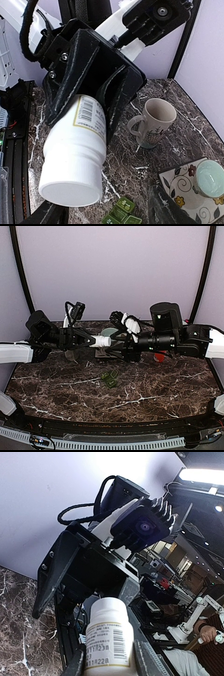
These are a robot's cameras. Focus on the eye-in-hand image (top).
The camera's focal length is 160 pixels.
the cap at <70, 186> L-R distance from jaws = 1.5 cm left.
